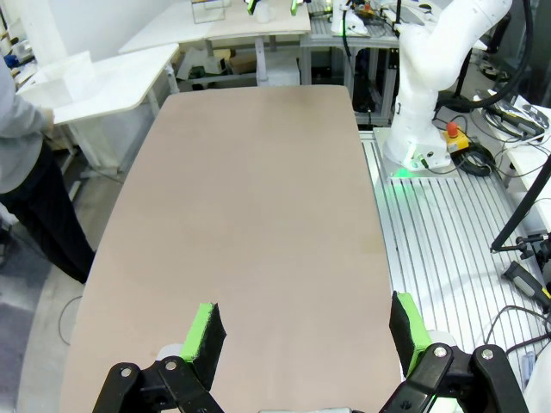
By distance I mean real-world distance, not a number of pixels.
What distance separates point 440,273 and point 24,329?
2.129 meters

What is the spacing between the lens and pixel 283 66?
203.9cm

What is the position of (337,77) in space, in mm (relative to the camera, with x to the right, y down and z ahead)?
(495, -1108, 2347)

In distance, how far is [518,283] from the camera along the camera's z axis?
598 mm

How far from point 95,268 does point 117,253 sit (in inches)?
2.45

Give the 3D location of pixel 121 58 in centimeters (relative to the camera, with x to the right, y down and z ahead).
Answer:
(-82.5, -82.0, 137.7)

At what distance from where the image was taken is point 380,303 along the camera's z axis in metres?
0.505

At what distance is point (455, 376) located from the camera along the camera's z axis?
3.14 inches

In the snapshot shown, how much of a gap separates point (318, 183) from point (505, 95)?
837mm

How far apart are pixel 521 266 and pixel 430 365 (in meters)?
0.780

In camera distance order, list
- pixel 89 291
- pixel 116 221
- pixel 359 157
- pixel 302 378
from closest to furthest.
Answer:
1. pixel 302 378
2. pixel 89 291
3. pixel 116 221
4. pixel 359 157

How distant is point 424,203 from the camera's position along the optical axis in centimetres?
80.5

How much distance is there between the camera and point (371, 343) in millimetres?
462

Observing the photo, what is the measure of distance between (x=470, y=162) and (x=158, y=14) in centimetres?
304.0

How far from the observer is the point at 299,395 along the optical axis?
0.420 m

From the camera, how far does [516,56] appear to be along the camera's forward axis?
93.10 inches

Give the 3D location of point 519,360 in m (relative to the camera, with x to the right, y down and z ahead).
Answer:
(0.548, 0.334, 0.493)

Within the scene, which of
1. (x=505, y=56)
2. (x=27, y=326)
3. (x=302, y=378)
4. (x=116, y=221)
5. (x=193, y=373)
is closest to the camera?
(x=193, y=373)

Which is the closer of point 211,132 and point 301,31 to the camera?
point 211,132

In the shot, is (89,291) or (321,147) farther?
(321,147)

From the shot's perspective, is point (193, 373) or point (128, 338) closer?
point (193, 373)

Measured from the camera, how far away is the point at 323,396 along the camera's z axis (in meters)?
0.416

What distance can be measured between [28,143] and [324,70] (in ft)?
7.412
